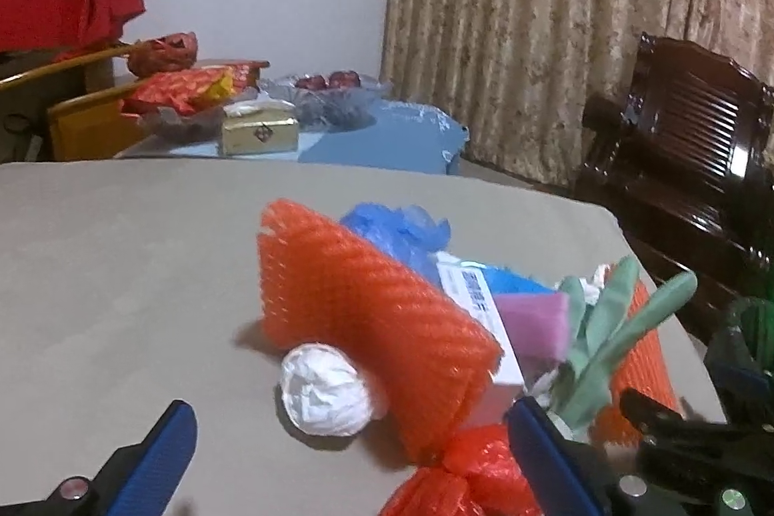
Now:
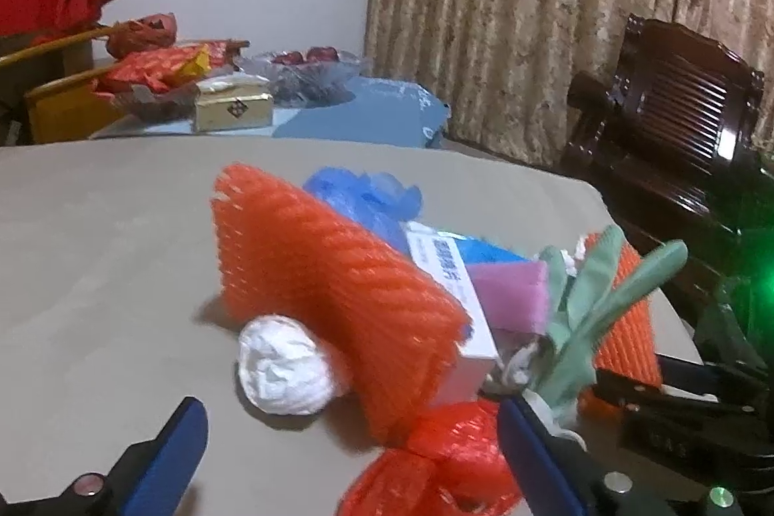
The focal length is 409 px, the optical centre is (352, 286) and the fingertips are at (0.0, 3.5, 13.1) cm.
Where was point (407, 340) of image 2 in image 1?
[446, 370]
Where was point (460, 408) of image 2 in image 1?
[489, 429]
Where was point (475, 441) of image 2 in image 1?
[503, 459]
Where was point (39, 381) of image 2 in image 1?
[77, 399]
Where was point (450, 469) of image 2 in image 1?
[480, 485]
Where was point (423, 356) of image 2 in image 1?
[460, 384]
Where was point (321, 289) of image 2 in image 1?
[362, 320]
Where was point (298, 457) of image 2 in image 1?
[337, 475]
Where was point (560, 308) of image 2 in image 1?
[579, 336]
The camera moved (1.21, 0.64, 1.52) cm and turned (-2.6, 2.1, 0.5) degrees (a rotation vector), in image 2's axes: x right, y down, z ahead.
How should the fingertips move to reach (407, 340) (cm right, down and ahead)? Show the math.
Same point in image 1: (446, 370)
Lens distortion: too large to triangulate
Depth by eye ≈ 14.2 cm
Right of the camera = (x − centre x) × depth / focal length = (407 − 352) × 14.2 / 409 = 1.9 cm
Down from the camera = (y − centre y) × depth / focal length = (340 − 286) × 14.2 / 409 = 1.9 cm
Offset = (right, down, depth) − fingertips = (1.9, 1.9, 14.2) − (0.0, 3.5, 13.1) = (1.9, -1.6, 1.1) cm
Between the fingers? no
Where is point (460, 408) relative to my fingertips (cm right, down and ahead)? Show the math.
Same point in image 1: (489, 429)
Lens distortion: too large to triangulate
Depth by eye ≈ 16.7 cm
Right of the camera ≈ 4.7 cm
Down from the camera ≈ 5.3 cm
Offset = (right, down, depth) − fingertips = (4.7, 5.3, 16.7) − (0.0, 3.5, 13.1) = (4.7, 1.8, 3.6) cm
Between the fingers? no
